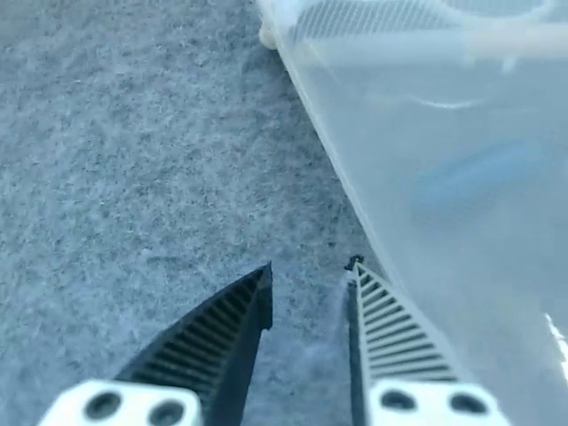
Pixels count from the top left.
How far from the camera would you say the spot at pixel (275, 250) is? 0.166 metres
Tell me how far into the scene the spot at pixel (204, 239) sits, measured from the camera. 0.175 metres
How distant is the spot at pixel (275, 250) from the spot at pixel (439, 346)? 0.089 metres
